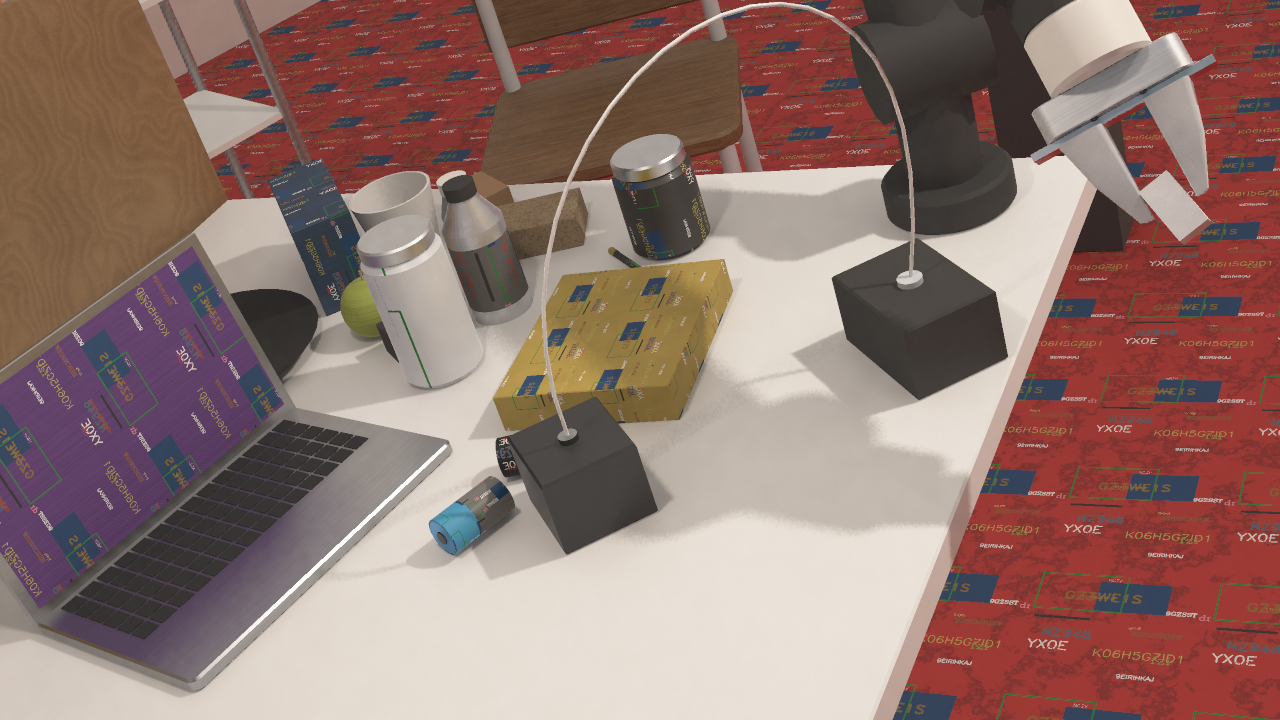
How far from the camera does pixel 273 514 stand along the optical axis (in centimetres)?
141.8

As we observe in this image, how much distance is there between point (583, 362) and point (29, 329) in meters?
0.702

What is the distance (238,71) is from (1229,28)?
9.402 ft

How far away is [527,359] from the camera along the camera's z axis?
1472 mm

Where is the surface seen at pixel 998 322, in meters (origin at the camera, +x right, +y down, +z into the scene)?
(0.277, -0.029, 1.321)

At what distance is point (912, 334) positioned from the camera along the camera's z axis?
129.5cm

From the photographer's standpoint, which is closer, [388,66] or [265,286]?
[265,286]

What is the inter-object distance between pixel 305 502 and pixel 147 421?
0.159m

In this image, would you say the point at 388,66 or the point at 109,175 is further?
the point at 388,66

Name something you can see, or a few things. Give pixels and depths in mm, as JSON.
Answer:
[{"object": "block", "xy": [1175, 207], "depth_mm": 1074}]

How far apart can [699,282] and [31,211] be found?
767 mm

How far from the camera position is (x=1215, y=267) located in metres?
2.816

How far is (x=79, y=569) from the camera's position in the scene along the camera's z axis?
1.407 metres

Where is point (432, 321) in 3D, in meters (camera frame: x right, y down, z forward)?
(-0.183, -0.034, 1.505)

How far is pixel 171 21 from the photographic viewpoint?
2665 mm

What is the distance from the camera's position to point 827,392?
1.370 metres

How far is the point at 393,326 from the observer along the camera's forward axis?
151.3cm

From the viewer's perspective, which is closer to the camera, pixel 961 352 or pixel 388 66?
pixel 961 352
